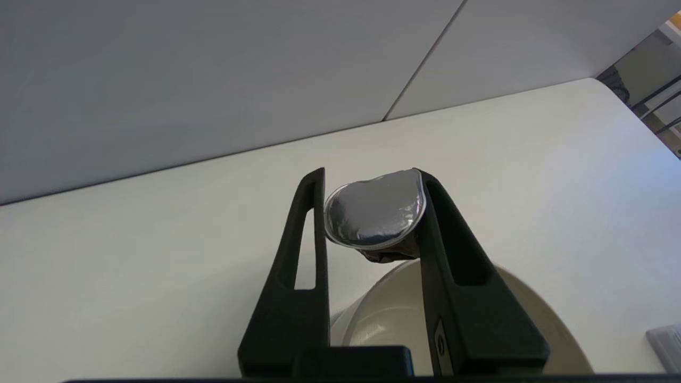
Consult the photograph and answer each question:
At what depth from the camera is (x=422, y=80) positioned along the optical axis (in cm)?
23.5

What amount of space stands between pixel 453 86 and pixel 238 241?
0.200 metres

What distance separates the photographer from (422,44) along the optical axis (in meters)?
0.197

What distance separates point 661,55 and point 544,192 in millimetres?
1237

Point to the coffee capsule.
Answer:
(375, 215)

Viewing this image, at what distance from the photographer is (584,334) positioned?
0.748 feet

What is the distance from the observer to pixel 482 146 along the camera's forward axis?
296mm

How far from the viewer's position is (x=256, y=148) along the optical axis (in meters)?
0.213

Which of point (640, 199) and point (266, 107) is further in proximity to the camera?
point (640, 199)

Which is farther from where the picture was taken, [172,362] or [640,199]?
[640,199]

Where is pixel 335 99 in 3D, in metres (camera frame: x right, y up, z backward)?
(-0.006, 0.058, -0.205)

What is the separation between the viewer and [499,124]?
322 mm

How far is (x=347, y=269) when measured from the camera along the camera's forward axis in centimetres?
19.2

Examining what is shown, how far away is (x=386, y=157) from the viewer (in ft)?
0.814

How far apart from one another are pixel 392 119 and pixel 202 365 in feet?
0.683

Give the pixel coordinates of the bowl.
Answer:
[548, 323]

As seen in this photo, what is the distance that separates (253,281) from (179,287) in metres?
0.034

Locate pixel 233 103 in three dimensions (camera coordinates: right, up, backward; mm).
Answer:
(-54, 45, -165)

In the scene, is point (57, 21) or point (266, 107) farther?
point (266, 107)
